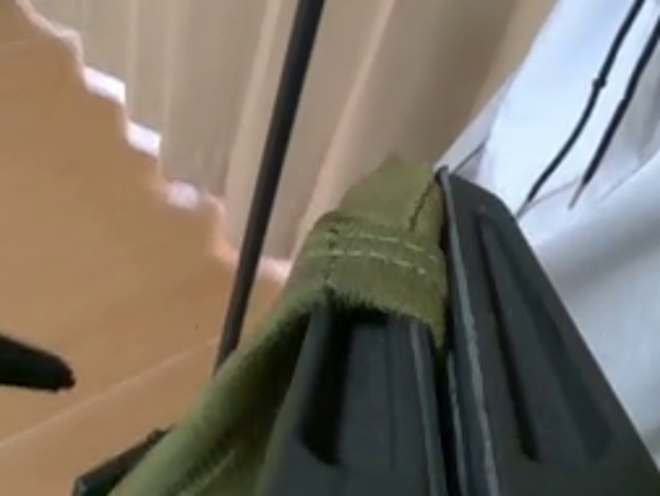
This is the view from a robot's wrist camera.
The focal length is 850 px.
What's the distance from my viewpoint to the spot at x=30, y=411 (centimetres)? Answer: 111.1 cm
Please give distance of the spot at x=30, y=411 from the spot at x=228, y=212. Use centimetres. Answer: 40.7 cm
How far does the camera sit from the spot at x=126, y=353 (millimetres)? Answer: 1184 mm
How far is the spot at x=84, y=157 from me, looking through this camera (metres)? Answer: 1.439 m
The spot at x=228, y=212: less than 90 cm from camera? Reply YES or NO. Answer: NO
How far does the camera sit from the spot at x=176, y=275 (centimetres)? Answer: 128.9 cm
